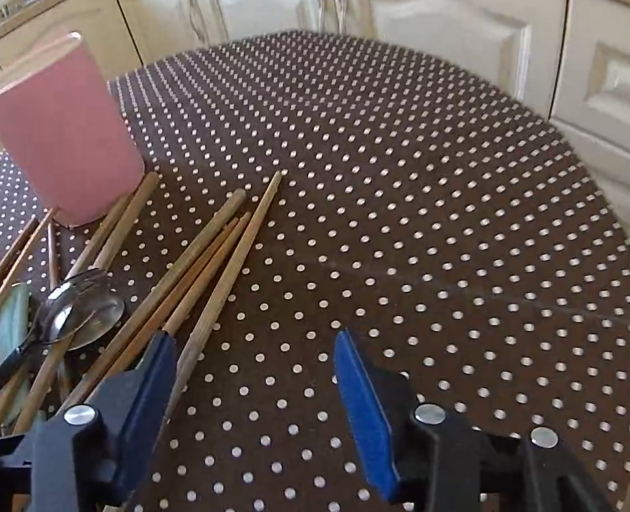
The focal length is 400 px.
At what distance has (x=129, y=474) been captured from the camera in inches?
2.52

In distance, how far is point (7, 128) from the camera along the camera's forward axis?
18.1 cm

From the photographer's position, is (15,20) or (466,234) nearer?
(466,234)

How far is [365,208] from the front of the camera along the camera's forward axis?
224 mm

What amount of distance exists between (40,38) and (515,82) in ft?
3.90

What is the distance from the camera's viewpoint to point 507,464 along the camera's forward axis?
70 millimetres

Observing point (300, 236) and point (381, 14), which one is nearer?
point (300, 236)

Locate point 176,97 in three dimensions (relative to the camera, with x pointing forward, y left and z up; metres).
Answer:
(0.340, 0.126, 0.149)

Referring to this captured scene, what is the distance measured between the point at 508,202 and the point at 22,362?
0.911 feet

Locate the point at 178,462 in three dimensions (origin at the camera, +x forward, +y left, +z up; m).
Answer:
(0.145, 0.054, -0.088)

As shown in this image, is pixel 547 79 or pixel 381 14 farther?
pixel 381 14

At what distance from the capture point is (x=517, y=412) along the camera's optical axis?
0.14m

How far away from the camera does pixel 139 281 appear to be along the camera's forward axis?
20.8 cm

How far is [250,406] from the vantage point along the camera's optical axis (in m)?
0.16

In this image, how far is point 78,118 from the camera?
19.6cm

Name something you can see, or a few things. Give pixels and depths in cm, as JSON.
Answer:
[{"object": "metal spoon", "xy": [77, 311], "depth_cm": 17.1}, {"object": "round table", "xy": [416, 200], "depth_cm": 22.2}]

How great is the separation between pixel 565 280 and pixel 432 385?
91 mm

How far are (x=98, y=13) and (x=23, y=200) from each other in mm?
1038
